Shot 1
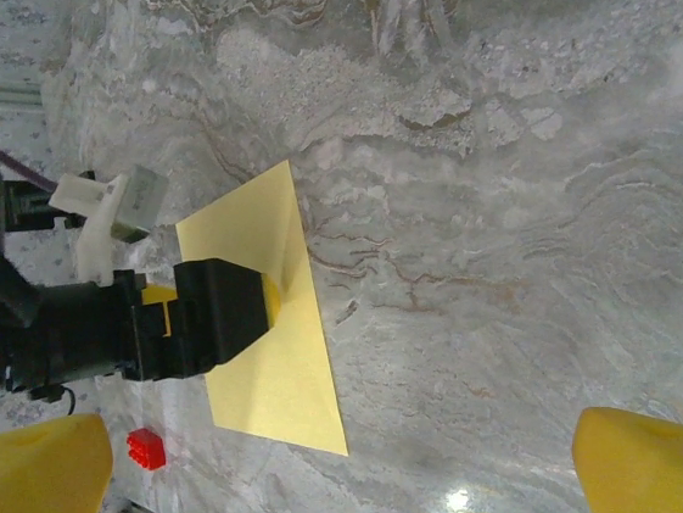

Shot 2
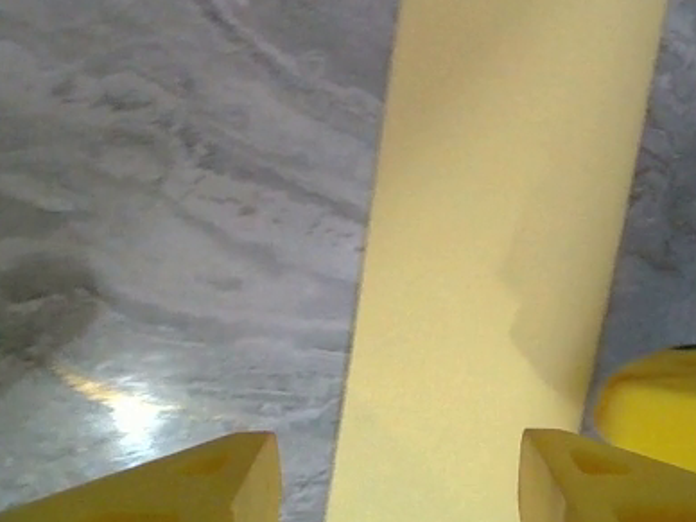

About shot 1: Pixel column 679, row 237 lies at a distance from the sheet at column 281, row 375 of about 25.8 cm.
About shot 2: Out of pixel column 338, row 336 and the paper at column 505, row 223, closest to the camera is pixel column 338, row 336.
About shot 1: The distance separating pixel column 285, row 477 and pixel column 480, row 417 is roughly 19.4 cm.
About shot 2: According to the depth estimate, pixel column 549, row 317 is 19.1 cm from the camera.
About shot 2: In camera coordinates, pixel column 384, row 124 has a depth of 12.8 cm.
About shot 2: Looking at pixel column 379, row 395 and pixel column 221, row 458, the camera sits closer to pixel column 221, row 458.
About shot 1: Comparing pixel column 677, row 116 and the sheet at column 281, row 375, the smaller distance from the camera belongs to pixel column 677, row 116.
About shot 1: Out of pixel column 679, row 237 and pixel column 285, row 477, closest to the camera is pixel column 679, row 237.
